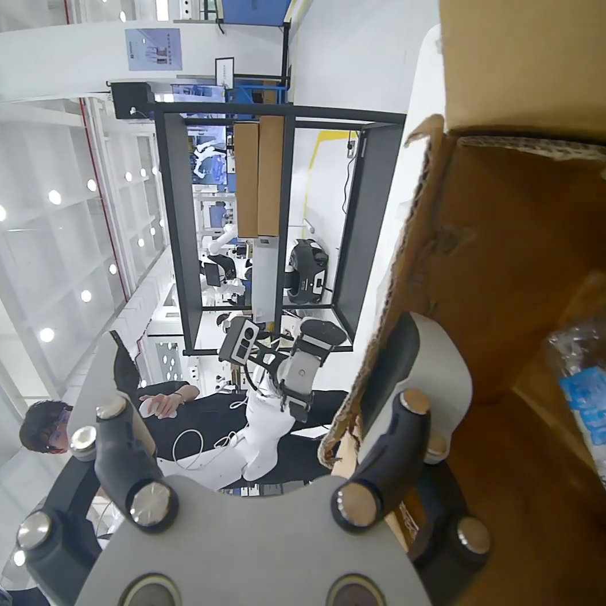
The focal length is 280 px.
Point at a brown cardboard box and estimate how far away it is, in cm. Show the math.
Location: (245, 131)
Endpoints: (246, 122), (246, 237)
Size in the image = 237 − 122 = 115 px
Real size ≈ 29.1 cm
Depth = focal length × real size ÷ size in the image = 280 × 29.1 ÷ 115 = 70.9 cm
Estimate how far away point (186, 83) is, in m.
3.02
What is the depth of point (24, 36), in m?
2.53
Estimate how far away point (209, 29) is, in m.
2.76
